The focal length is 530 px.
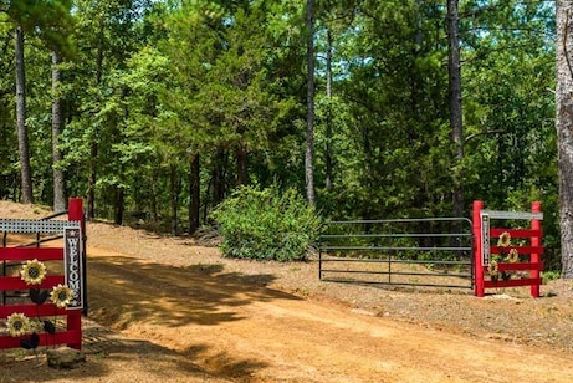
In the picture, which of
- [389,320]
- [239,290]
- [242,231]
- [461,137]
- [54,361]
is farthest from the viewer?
[461,137]

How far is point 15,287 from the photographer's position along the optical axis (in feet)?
17.6

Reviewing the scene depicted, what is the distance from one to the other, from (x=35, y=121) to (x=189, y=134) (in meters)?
11.8

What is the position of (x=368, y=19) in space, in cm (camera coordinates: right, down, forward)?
(317, -672, 2131)

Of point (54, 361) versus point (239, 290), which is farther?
point (239, 290)

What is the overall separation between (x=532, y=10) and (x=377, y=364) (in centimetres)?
2101

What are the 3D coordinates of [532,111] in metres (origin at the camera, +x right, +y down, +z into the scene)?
(12.27, -3.98, 27.63)

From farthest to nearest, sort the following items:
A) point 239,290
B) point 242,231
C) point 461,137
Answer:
point 461,137
point 242,231
point 239,290

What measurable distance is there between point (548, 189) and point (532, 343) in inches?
731

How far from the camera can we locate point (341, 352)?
663 cm

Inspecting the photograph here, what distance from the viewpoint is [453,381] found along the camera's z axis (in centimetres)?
562

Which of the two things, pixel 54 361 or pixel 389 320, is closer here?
pixel 54 361

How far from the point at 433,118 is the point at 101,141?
14578mm

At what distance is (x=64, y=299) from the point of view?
537 centimetres

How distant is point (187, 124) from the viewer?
19.4m

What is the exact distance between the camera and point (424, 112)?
20.6 metres

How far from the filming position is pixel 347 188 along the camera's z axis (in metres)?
22.5

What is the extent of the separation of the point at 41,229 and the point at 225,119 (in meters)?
14.4

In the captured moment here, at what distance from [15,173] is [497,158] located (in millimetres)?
33396

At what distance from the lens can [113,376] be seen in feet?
16.6

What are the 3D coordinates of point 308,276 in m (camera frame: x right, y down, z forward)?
(0.53, 2.07, 12.81)

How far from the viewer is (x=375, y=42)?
831 inches
